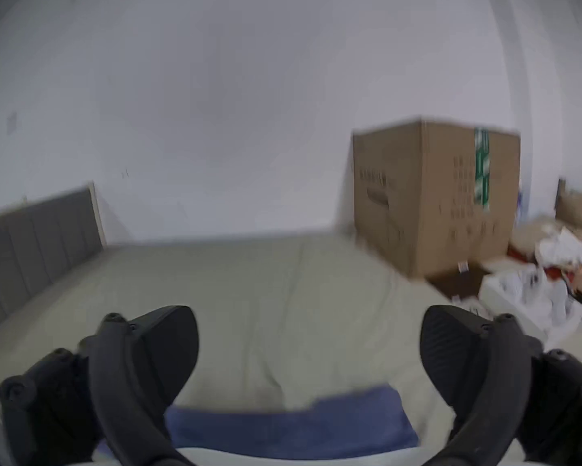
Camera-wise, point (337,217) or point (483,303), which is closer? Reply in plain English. Looks like point (483,303).
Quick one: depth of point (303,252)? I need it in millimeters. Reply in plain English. 1065 millimeters, roughly.
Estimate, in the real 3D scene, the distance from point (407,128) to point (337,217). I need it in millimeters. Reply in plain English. Approximately 670 millimeters.
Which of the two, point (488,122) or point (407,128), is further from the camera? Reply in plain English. Point (488,122) is the farther one.
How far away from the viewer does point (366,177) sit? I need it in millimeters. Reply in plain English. Roughly 970 millimeters.
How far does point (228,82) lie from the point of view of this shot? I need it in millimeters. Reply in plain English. 953 millimeters, roughly.
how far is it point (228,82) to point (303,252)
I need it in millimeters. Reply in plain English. Roughly 916 millimeters.
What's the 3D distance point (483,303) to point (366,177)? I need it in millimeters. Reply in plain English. 700 millimeters
